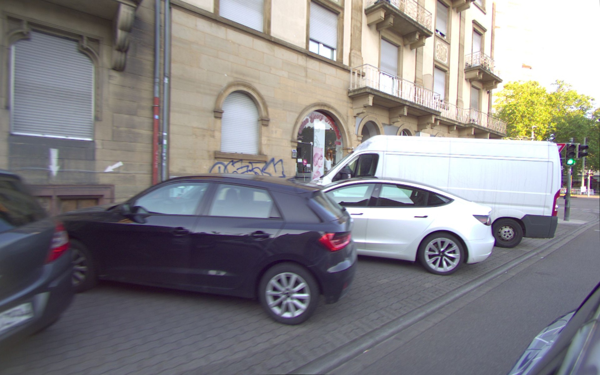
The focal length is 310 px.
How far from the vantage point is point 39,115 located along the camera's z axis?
655 centimetres

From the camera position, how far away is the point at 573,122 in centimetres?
5270

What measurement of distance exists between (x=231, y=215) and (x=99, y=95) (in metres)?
5.88

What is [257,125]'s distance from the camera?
997 centimetres

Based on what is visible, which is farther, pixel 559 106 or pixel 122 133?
pixel 559 106

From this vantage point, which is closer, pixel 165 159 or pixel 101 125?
pixel 101 125

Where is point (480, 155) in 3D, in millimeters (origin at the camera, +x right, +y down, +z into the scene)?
(4176, -628, 7014)

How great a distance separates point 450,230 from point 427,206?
0.57 meters

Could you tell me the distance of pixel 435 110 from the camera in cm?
1514

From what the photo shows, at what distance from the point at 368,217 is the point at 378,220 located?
18 cm

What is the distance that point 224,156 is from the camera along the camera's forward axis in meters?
9.01

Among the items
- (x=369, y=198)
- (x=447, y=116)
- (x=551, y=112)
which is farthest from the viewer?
(x=551, y=112)

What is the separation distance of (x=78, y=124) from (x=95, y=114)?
0.41 m

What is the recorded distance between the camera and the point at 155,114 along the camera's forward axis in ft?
25.3

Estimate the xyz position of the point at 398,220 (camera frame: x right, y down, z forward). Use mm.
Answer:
(1659, 563, 5004)

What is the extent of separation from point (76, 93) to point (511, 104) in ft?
231

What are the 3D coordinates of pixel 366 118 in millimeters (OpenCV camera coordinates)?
(2999, -2676, 13196)

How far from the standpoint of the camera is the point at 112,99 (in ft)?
23.7

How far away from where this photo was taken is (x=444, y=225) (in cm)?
486

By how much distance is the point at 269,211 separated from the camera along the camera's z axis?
128 inches

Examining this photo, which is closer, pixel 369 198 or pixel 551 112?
pixel 369 198

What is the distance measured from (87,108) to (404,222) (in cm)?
722

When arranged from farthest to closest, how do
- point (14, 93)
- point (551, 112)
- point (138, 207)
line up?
point (551, 112) → point (14, 93) → point (138, 207)
